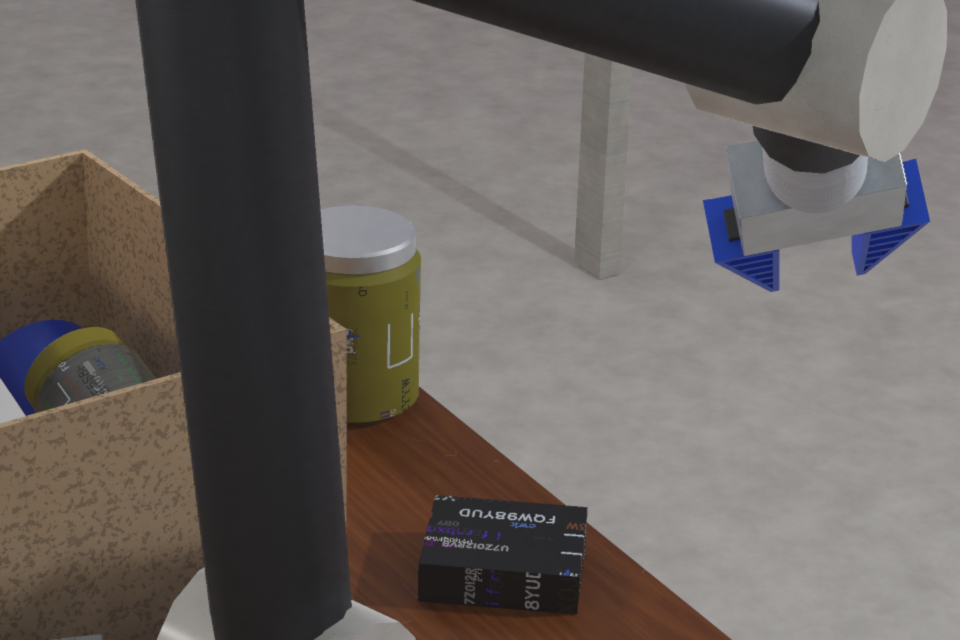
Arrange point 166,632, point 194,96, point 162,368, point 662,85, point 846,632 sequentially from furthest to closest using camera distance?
point 662,85, point 846,632, point 162,368, point 166,632, point 194,96

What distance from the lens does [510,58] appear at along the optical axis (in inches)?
161.15

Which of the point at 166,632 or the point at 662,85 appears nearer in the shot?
the point at 166,632

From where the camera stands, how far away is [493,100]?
12.752ft

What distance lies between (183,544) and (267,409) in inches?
15.52

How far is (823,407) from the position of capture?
2874 mm

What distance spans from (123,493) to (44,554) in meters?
0.049

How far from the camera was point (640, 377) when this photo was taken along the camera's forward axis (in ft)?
9.636

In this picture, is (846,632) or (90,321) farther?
(846,632)

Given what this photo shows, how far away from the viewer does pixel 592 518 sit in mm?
2604

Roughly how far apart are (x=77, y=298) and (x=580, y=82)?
2.671 m

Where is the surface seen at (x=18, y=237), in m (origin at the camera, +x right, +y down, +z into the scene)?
(-0.286, -0.051, 1.342)

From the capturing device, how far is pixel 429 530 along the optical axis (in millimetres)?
1231

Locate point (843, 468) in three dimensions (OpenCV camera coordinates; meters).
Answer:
(0.458, 0.187, 2.730)

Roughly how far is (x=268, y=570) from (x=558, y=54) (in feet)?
11.146

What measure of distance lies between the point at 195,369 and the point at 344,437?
418mm

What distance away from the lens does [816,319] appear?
3114 mm

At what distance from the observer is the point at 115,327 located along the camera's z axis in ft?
4.496

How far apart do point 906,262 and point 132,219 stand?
7.116 feet

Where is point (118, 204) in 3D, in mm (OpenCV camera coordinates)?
(-221, -70, 1322)

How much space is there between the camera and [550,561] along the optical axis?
1205 mm

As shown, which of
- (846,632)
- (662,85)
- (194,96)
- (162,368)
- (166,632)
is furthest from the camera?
(662,85)

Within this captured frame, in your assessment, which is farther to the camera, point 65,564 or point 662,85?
point 662,85
